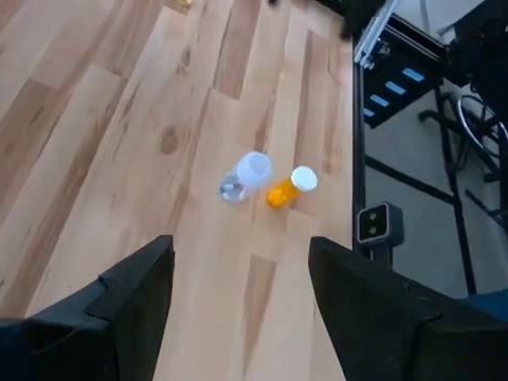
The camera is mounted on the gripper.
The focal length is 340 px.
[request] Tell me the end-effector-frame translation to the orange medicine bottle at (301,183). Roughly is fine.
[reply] Right by 0.07 meters, down by 0.05 meters and forward by 0.23 meters.
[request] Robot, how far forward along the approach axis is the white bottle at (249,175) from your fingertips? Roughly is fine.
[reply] About 0.22 meters.
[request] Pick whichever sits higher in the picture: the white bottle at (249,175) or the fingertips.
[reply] The white bottle at (249,175).
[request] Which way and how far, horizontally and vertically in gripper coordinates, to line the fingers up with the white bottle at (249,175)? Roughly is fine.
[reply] Right by 0.02 meters and down by 0.04 meters.
